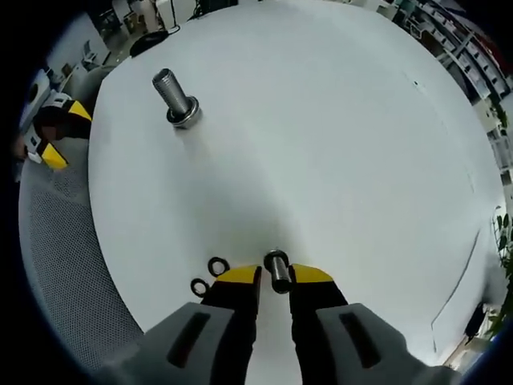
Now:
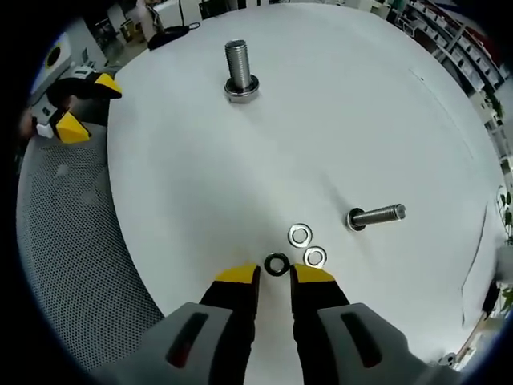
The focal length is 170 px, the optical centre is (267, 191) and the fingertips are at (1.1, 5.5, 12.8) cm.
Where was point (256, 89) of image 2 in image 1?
[195, 113]
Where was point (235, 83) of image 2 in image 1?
[174, 110]
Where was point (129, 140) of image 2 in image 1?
[104, 159]
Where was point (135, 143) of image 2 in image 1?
[107, 163]
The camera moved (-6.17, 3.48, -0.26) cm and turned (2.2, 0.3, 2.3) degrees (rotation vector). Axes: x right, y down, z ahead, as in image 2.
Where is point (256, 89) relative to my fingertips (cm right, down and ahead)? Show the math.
Match in image 1: (195, 113)
Lens distortion: too large to triangulate
Depth ≈ 14.6 cm
Right of the camera ≈ -1.1 cm
Down from the camera ≈ -10.1 cm
Offset = (right, down, depth) - fingertips = (-1.1, -10.1, 14.6) - (1.1, 5.5, 12.8) = (-2.2, -15.6, 1.8) cm
If I closed now, would that point be between the fingertips? no
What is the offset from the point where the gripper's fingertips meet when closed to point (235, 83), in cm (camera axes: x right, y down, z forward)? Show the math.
Match in image 1: (174, 110)
Lens distortion: too large to triangulate
Depth ≈ 13.8 cm
Right of the camera ≈ -3.1 cm
Down from the camera ≈ -10.5 cm
Offset = (right, down, depth) - fingertips = (-3.1, -10.5, 13.8) - (1.1, 5.5, 12.8) = (-4.2, -16.0, 1.0) cm
If I closed now, would that point be between the fingertips? no
